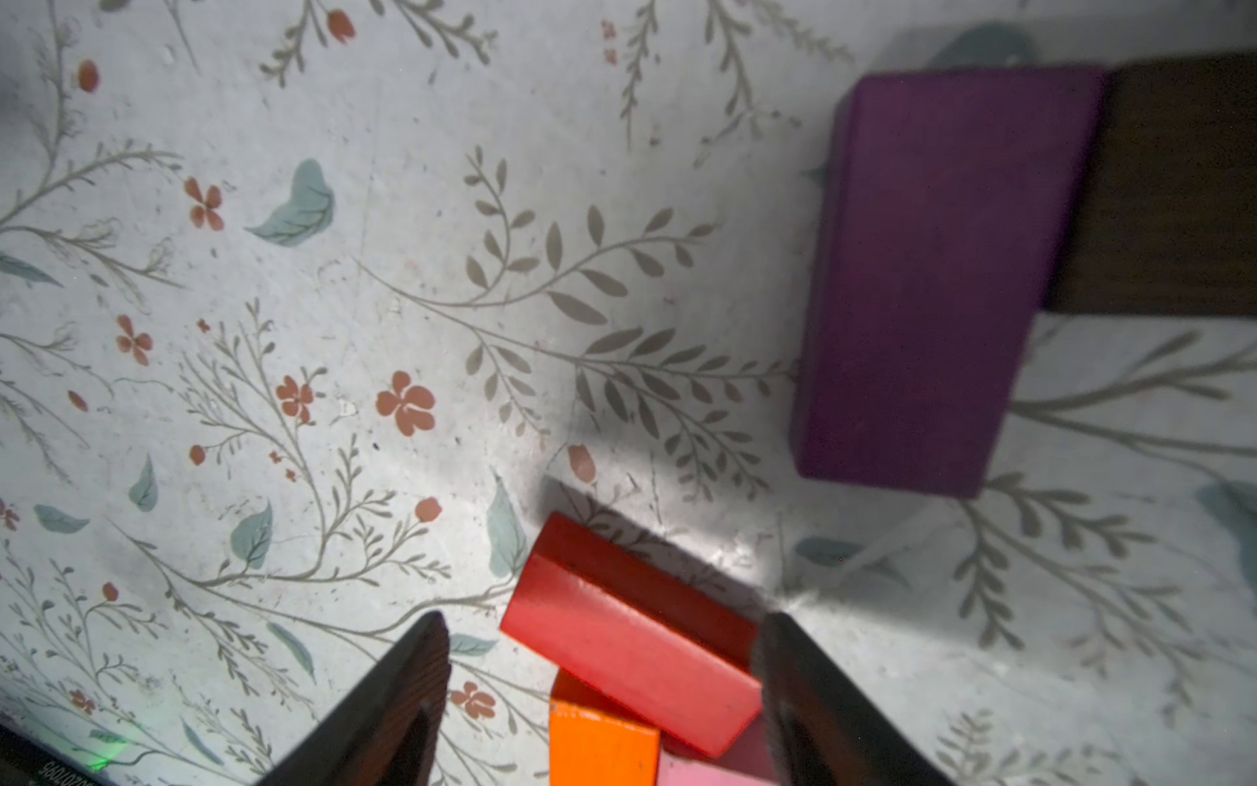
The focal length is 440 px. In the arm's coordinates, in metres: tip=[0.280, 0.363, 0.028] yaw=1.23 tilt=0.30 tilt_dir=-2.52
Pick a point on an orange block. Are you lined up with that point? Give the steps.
Orange block: pixel (603, 745)
Spot straight below the gripper: (617, 622)
Gap right in the image ≈ -0.003 m
Gap up in the image ≈ -0.038 m
Image right, in the arm's axes = (cos(yaw), sin(yaw)) = (cos(1.23), sin(1.23)) = (0.334, 0.942)
Image up, in the arm's axes = (-sin(yaw), cos(yaw)) = (-0.942, 0.334)
Move = gap right · image right + gap up · image up = -0.003 · (0.334, 0.942) + (-0.038) · (-0.942, 0.334) = (0.035, -0.016) m
New position = tip + move = (0.280, 0.363) + (0.035, -0.016) = (0.315, 0.347) m
Distance to move = √(0.035² + (-0.016)²) = 0.038 m
Lined up (within 0.02 m)? 0.038 ≥ 0.02, so no
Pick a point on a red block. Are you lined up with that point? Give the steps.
Red block: pixel (632, 654)
Spot straight below the gripper: (617, 622)
Gap right in the image ≈ 0.004 m
Gap up in the image ≈ -0.007 m
Image right, in the arm's axes = (cos(yaw), sin(yaw)) = (cos(1.23), sin(1.23)) = (0.334, 0.942)
Image up, in the arm's axes = (-sin(yaw), cos(yaw)) = (-0.942, 0.334)
Move = gap right · image right + gap up · image up = 0.004 · (0.334, 0.942) + (-0.007) · (-0.942, 0.334) = (0.008, 0.001) m
New position = tip + move = (0.280, 0.363) + (0.008, 0.001) = (0.288, 0.364) m
Distance to move = √(0.008² + 0.001²) = 0.008 m
Lined up (within 0.02 m)? 0.008 < 0.02, so yes
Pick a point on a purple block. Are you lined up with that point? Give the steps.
Purple block: pixel (938, 272)
Spot straight below the gripper: (617, 622)
Gap right in the image ≈ 0.049 m
Gap up in the image ≈ 0.072 m
Image right, in the arm's axes = (cos(yaw), sin(yaw)) = (cos(1.23), sin(1.23)) = (0.334, 0.942)
Image up, in the arm's axes = (-sin(yaw), cos(yaw)) = (-0.942, 0.334)
Move = gap right · image right + gap up · image up = 0.049 · (0.334, 0.942) + 0.072 · (-0.942, 0.334) = (-0.051, 0.070) m
New position = tip + move = (0.280, 0.363) + (-0.051, 0.070) = (0.229, 0.433) m
Distance to move = √((-0.051)² + 0.070²) = 0.087 m
Lined up (within 0.02 m)? 0.087 ≥ 0.02, so no
